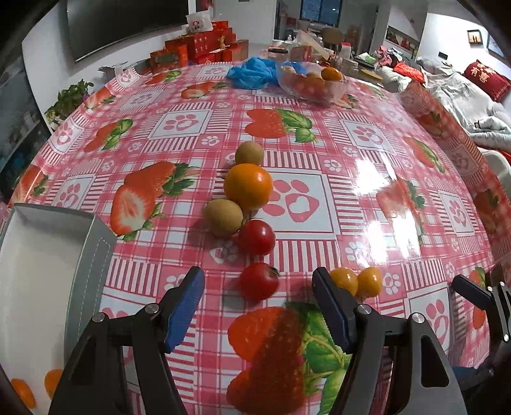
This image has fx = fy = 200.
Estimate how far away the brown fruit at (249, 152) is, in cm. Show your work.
True size ≈ 2.4 cm
Opposite edges: (236, 152), (264, 153)
Size in pixels = √((264 − 236)² + (153 − 152)²) = 28 px
Distance = focal length × true size ÷ size in pixels = 200 × 2.4 ÷ 28 = 17.1 cm
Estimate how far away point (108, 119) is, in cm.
24.6
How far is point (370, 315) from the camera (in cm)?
6.7
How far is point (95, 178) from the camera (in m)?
0.169
